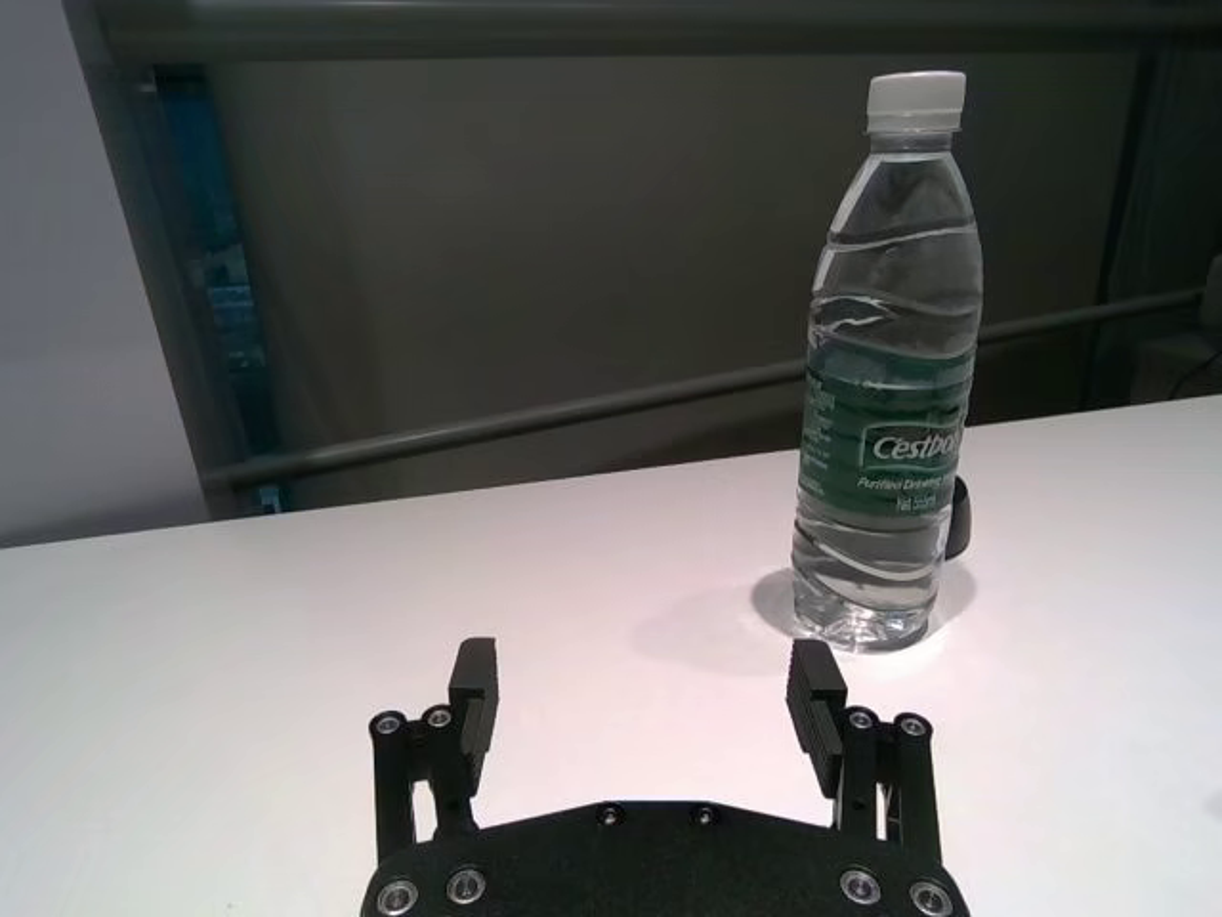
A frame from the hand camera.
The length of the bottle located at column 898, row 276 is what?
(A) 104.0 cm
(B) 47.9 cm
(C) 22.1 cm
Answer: C
